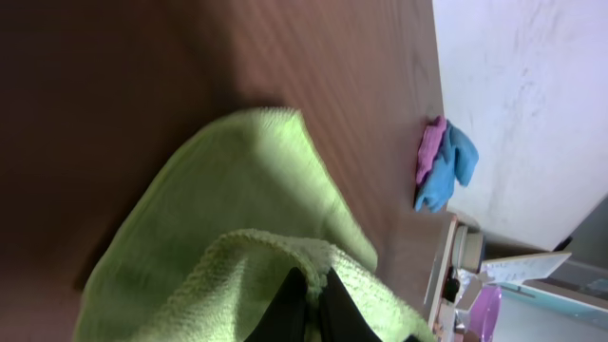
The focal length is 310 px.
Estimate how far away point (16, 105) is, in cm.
8.6
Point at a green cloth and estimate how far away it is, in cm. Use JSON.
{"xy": [260, 180], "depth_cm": 18.0}
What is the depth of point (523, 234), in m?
1.199
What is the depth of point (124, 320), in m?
0.119
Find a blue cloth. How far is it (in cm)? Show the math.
Pixel: (457, 158)
Edge pixels: (433, 212), (465, 136)
Size in the image = sqrt((465 - 433)^2 + (212 - 136)^2) = 82 px
Real size ≈ 15.1 cm
Distance = focal length * real size / size in the image = 310 * 15.1 / 82 = 57.1 cm
